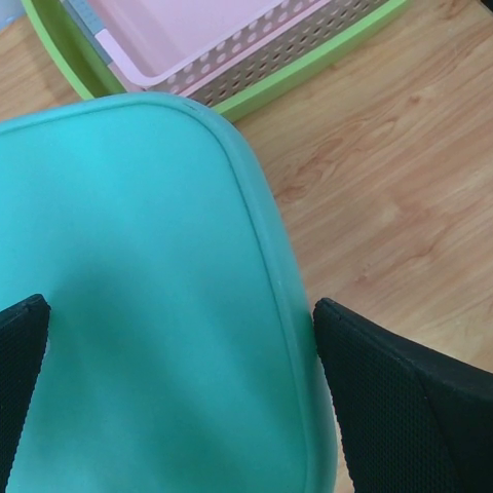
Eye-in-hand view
Query: Would the NumPy slice img[:, :img.shape[1] // 2] include the part of the teal container at pixel column 92, row 204?
A) no
B) yes
Result: B
Query: Suppose the teal container at pixel column 92, row 204 gets bumped rightward in the photo. Does that move it toward the centre?
A) yes
B) no
Result: A
